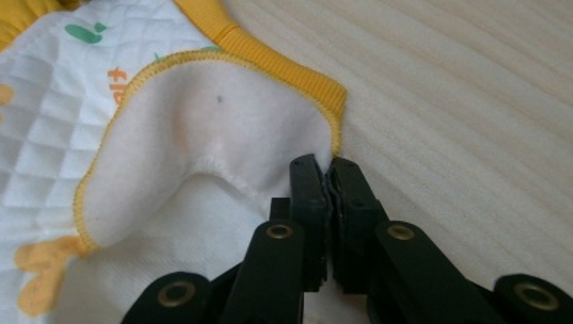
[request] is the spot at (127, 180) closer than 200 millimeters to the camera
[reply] yep
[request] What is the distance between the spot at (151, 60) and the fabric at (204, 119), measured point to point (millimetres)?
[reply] 24
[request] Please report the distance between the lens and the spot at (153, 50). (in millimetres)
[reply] 98
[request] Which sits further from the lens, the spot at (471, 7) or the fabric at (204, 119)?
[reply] spot at (471, 7)
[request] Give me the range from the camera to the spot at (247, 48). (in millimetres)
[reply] 111
